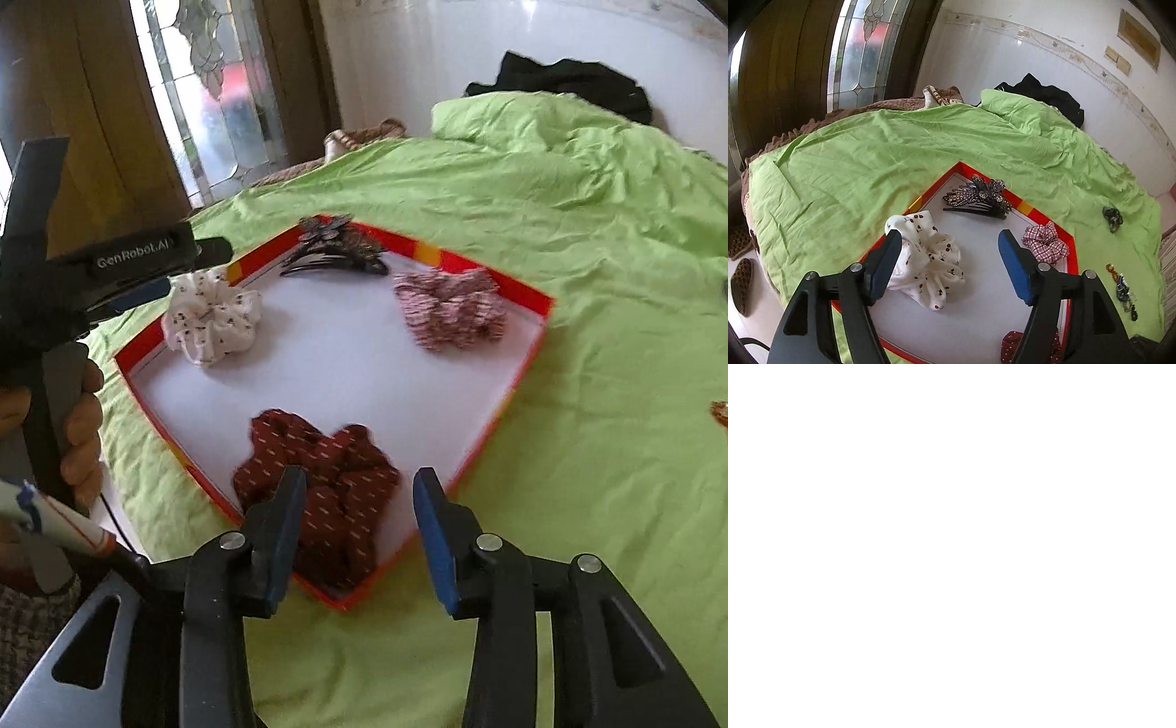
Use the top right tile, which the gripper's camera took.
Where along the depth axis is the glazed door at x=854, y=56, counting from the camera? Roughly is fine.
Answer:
52 cm
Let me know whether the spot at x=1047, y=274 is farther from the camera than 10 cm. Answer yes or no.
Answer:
no
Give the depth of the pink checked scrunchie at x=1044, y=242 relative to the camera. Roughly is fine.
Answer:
22 cm
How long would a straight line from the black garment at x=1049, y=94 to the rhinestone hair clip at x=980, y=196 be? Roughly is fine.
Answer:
67 cm
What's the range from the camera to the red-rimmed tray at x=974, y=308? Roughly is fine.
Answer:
15 cm
